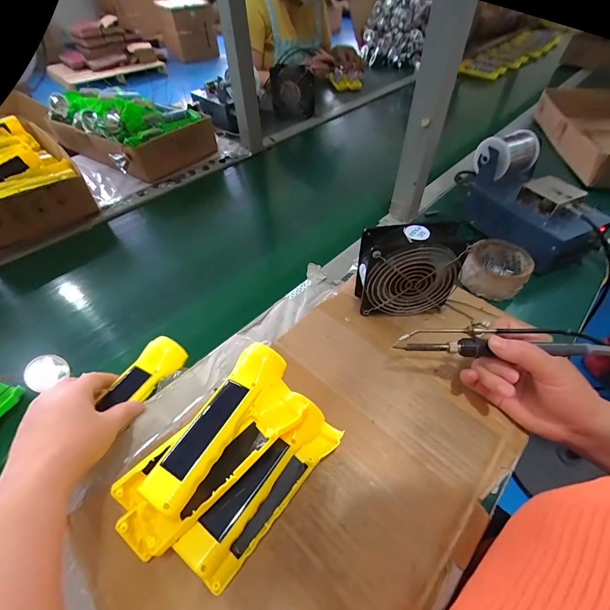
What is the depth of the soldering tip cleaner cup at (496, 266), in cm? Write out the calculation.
Endpoints: (464, 259), (528, 281)
Actual span ≈ 10.0 cm
Span in the image = √((528 − 464)² + (281 − 259)²) = 68 px
Focal length ≈ 320 px
Distance from the camera = focal length × actual span / span in the image = 320 × 10.0 / 68 = 47.1 cm
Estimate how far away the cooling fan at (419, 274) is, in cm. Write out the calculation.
Endpoints: (357, 266), (461, 266)
Actual span ≈ 13.4 cm
Span in the image = 461 − 357 = 104 px
Distance from the camera = focal length × actual span / span in the image = 320 × 13.4 / 104 = 41.2 cm
